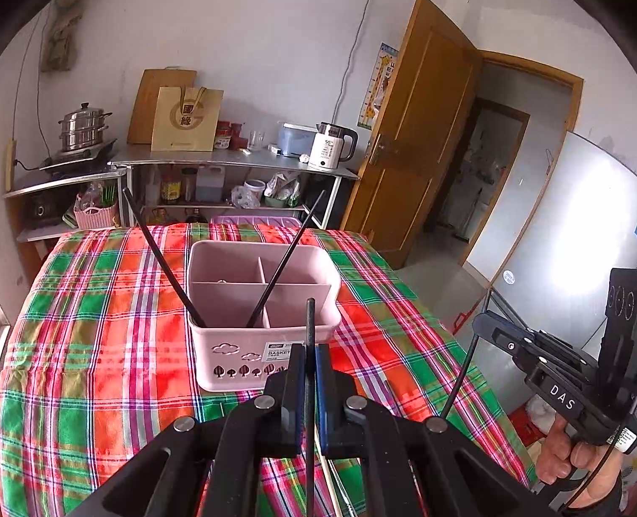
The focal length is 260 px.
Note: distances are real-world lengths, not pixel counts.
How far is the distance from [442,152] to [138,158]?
5.831ft

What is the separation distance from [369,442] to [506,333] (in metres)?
0.154

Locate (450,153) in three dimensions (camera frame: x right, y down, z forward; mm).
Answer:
(947, -785, 1597)

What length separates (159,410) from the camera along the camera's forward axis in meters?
0.203

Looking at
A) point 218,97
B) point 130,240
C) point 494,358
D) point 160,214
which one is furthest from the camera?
point 160,214

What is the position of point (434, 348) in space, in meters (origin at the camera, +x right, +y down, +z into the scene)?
(0.204, 0.153, 0.403)

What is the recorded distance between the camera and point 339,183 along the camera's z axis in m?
1.298

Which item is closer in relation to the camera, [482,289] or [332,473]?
[332,473]

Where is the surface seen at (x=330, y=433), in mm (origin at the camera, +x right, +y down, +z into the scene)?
(4, 53, 66)

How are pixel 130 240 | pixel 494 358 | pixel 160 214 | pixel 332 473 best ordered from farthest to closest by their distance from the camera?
pixel 160 214 > pixel 494 358 > pixel 130 240 > pixel 332 473

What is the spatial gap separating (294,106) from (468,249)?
242.0 cm

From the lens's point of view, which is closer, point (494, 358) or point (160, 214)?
point (494, 358)

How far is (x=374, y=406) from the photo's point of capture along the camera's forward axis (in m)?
0.074

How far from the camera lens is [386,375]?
33.3cm

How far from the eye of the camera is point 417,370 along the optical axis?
0.354m

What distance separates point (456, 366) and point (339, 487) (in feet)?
0.956

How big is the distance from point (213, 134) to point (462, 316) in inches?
67.85

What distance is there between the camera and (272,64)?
3.837 feet

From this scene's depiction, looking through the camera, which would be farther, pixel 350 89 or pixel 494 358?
pixel 350 89

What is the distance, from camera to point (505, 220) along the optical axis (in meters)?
2.229

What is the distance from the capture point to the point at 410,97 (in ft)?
3.798

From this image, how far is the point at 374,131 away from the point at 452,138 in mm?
728

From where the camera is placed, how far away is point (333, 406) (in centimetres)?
7.6
